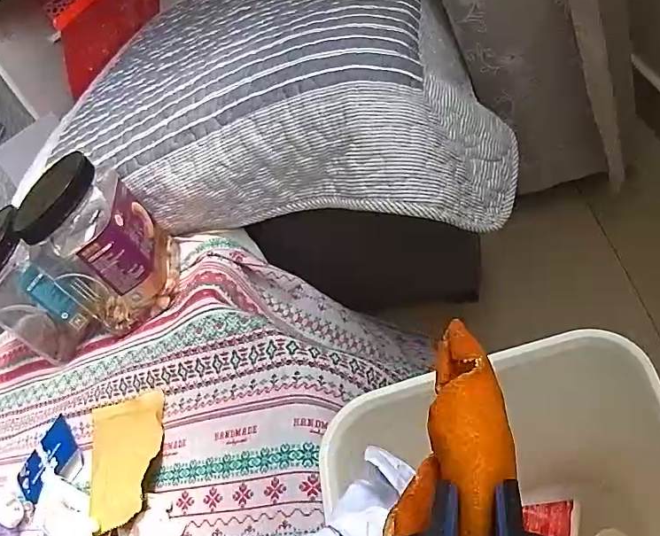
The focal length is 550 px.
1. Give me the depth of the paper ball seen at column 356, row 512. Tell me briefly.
17.4 cm or so.
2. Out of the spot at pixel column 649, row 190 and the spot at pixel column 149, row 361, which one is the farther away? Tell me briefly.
The spot at pixel column 649, row 190 is farther.
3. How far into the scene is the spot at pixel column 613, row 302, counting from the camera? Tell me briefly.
The camera is 60.1 cm from the spot at pixel column 613, row 302.
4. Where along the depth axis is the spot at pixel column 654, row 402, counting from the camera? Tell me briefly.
Approximately 27.7 cm.
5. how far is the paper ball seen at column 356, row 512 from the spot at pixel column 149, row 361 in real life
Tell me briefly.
Approximately 35.1 cm.
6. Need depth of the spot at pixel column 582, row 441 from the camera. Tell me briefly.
The spot at pixel column 582, row 441 sits about 38.7 cm away.
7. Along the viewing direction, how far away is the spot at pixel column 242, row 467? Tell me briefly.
Around 37.4 cm.
